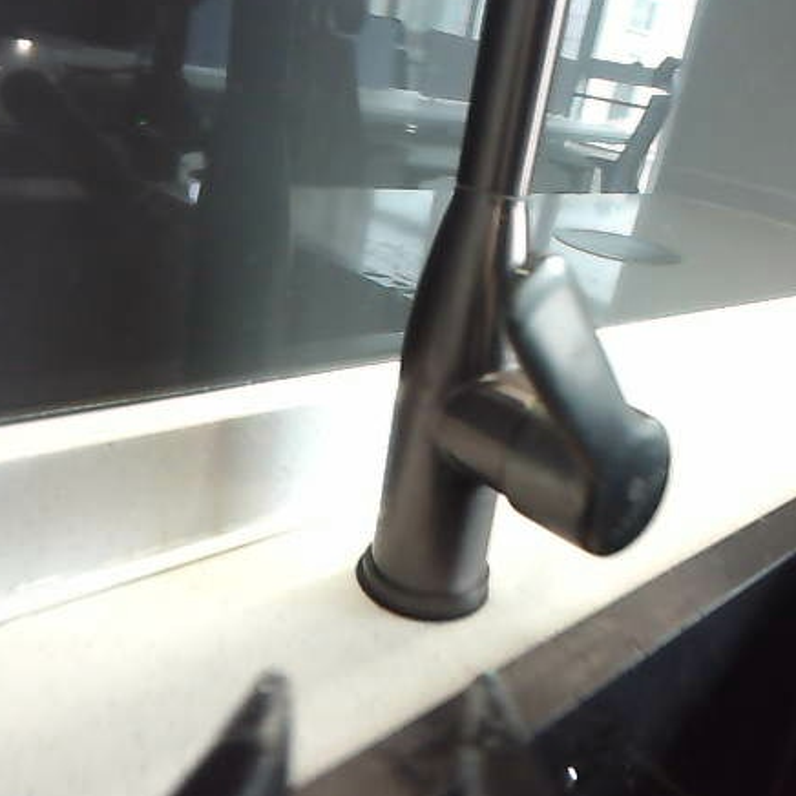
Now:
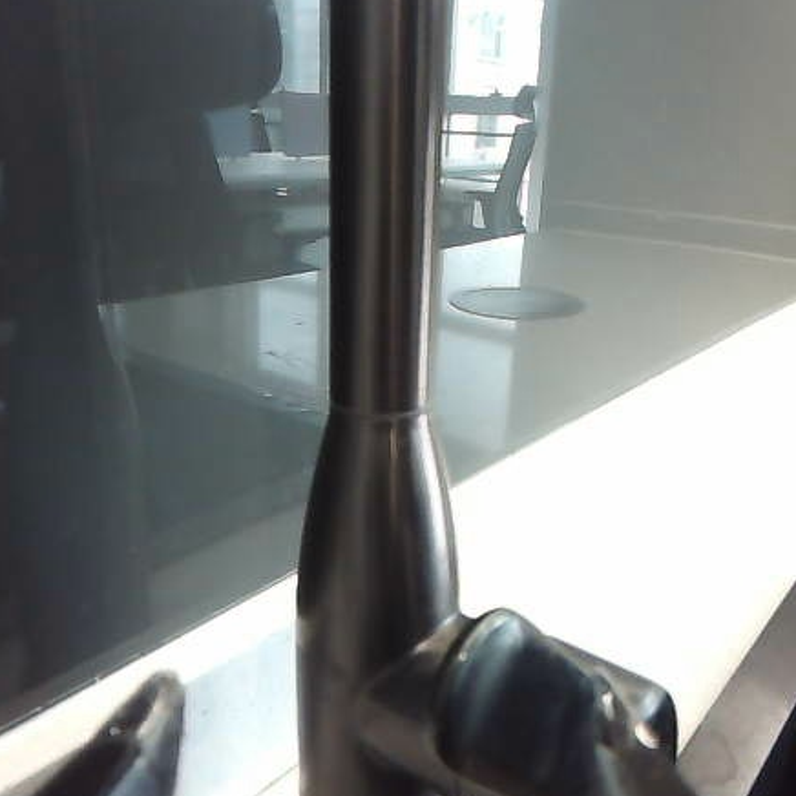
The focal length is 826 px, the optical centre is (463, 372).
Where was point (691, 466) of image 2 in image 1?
[748, 397]
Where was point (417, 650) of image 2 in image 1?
[484, 379]
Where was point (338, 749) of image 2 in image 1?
[417, 446]
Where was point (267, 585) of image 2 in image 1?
[373, 366]
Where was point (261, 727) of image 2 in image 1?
[354, 462]
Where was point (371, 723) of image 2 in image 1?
[446, 422]
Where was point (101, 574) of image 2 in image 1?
[262, 308]
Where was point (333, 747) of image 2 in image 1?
[414, 444]
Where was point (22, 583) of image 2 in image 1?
[212, 293]
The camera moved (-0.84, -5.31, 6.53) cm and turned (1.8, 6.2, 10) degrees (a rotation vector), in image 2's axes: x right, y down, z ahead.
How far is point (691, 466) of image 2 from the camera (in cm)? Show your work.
Same point in image 1: (748, 397)
Lens distortion: small
Without the rotation = (748, 397) rotated by (-1.8, -6.2, -10) degrees = (654, 381)
Shift in y = 381 - 466 = -85 px
Pixels from centre = 381 - 372 = 9 px
Depth = (focal length * move down - pixels from centre * move ahead) / shift = (826 * (-5.31) - 9 * 6.53) / (-85) = (-4386.06 - 58.77) / (-85) = -4444.83 / (-85) = 52.3 cm
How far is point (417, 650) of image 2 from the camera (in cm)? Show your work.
Same point in image 1: (484, 379)
Lens distortion: small
Without the rotation = (484, 379) rotated by (-1.8, -6.2, -10) degrees = (398, 409)
Shift in y = 409 - 650 = -241 px
Pixels from centre = 409 - 372 = 37 px
Depth = (focal length * move down - pixels from centre * move ahead) / shift = (826 * (-5.31) - 37 * 6.53) / (-241) = (-4386.06 - 241.61) / (-241) = -4627.67 / (-241) = 19.2 cm
